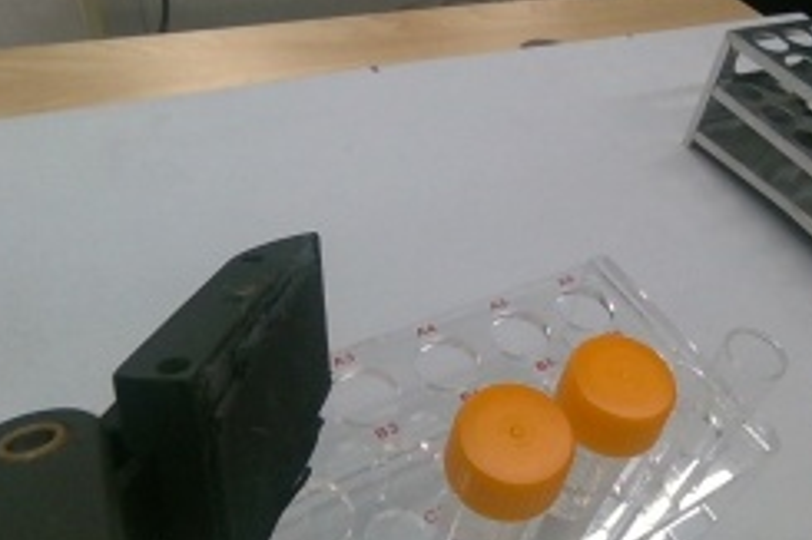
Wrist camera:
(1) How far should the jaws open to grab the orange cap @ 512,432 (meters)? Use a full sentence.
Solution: In reality, the orange cap @ 512,432 is 0.021 m wide.
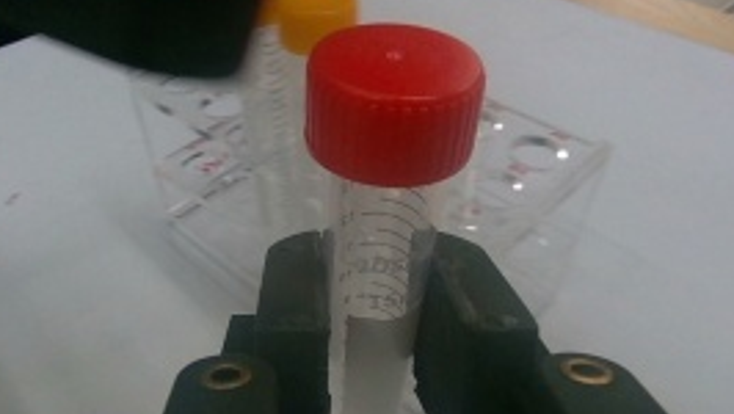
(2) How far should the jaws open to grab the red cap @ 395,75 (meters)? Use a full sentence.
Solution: In reality, the red cap @ 395,75 is 0.017 m wide.
